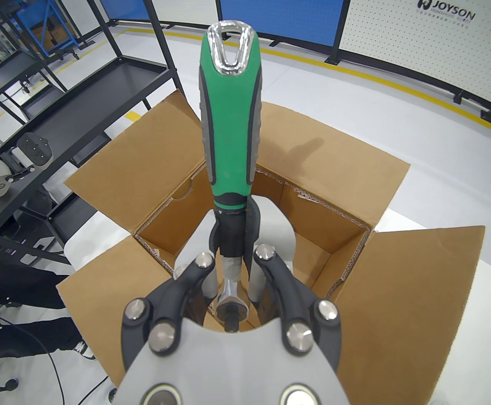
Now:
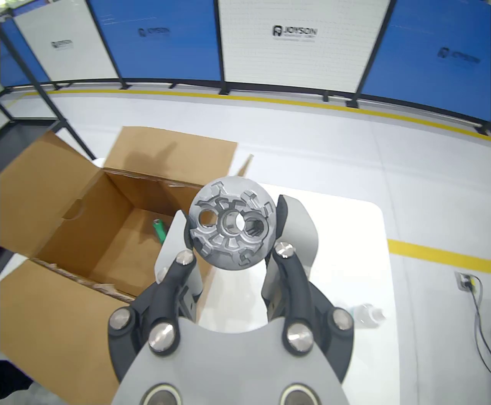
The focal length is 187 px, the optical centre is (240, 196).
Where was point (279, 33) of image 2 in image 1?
[426, 7]
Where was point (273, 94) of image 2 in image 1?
[391, 76]
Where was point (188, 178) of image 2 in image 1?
[329, 195]
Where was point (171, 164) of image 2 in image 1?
[308, 168]
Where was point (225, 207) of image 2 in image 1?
out of view
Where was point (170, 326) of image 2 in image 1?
on the gripper
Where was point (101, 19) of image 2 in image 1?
out of view
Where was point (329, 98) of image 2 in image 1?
[462, 100]
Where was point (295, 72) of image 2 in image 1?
[431, 56]
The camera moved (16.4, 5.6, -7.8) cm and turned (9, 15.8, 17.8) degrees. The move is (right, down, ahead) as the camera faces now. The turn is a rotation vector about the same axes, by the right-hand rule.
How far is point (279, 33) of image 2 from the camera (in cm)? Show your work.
In image 1: (426, 7)
Lens distortion: too large to triangulate
Depth by eye ≈ 172.4 cm
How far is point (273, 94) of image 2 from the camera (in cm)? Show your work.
In image 1: (391, 76)
Lens distortion: too large to triangulate
Depth by eye ≈ 220.1 cm
